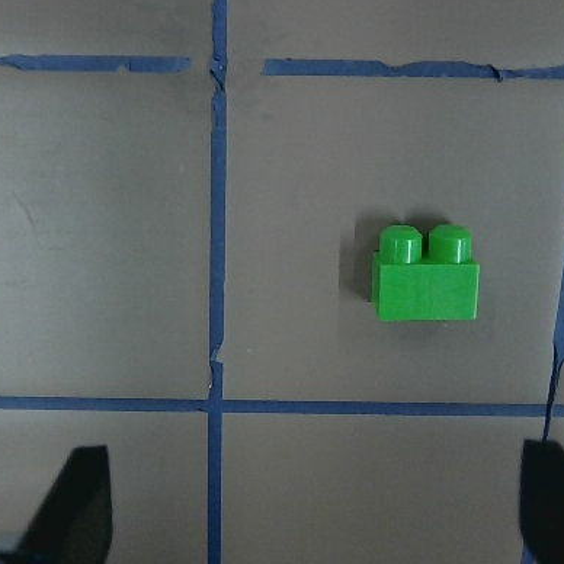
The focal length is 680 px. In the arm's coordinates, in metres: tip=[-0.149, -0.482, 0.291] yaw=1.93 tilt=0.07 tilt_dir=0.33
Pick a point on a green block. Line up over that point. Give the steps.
Green block: at (415, 284)
Where the gripper would land: (280, 220)
Offset right in the image ≈ 0.083 m
Offset up in the image ≈ -0.038 m
Image right, in the arm's axes = (cos(yaw), sin(yaw)) = (cos(1.93), sin(1.93)) = (-0.352, 0.936)
Image up, in the arm's axes = (-sin(yaw), cos(yaw)) = (-0.936, -0.352)
Move = offset right * image right + offset up * image up = 0.083 * (-0.352, 0.936) + (-0.038) * (-0.936, -0.352) = (0.006, 0.091) m
New position = tip + move = (-0.149, -0.482) + (0.006, 0.091) = (-0.143, -0.391) m
Distance to move = sqrt(0.006^2 + 0.091^2) = 0.091 m
Lined up already (within 0.02 m)? 0.091 >= 0.02, so no
